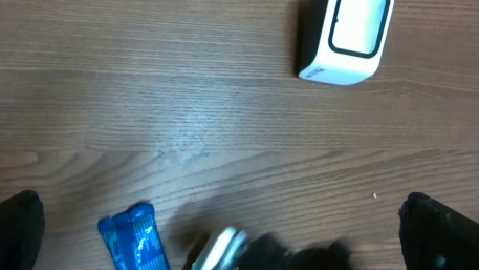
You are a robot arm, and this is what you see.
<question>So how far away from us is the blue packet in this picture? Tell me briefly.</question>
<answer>The blue packet sits about 14.1 inches away.</answer>
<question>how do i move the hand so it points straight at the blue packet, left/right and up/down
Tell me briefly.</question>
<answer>Go 3.7 inches left and 8.6 inches down.</answer>
